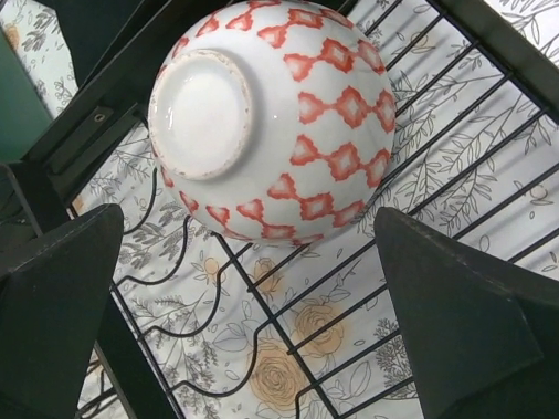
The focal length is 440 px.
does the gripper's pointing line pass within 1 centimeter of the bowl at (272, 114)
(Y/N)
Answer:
N.
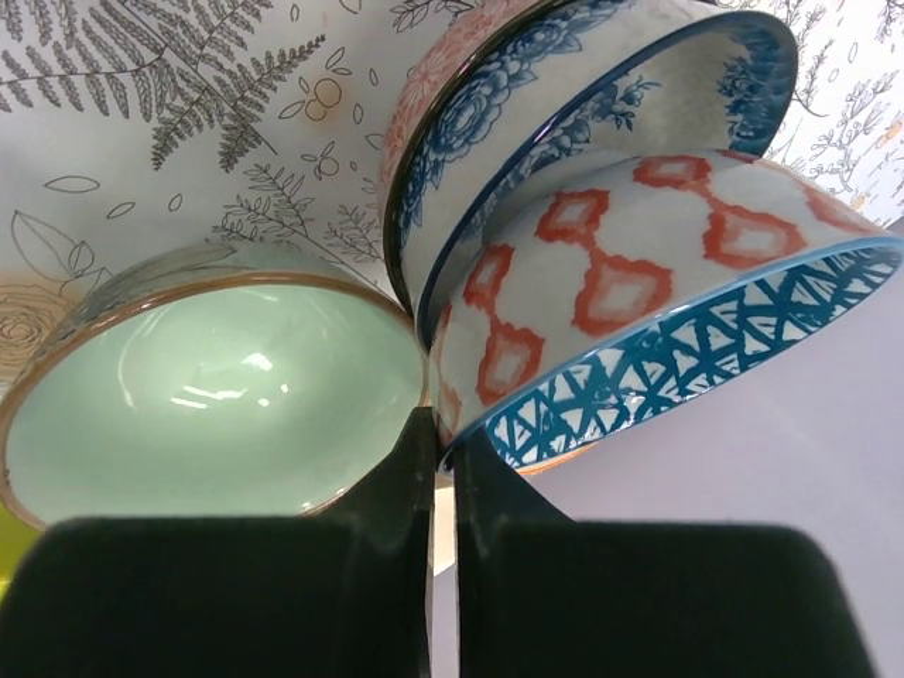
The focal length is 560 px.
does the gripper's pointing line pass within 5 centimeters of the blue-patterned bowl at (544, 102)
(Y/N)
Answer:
N.
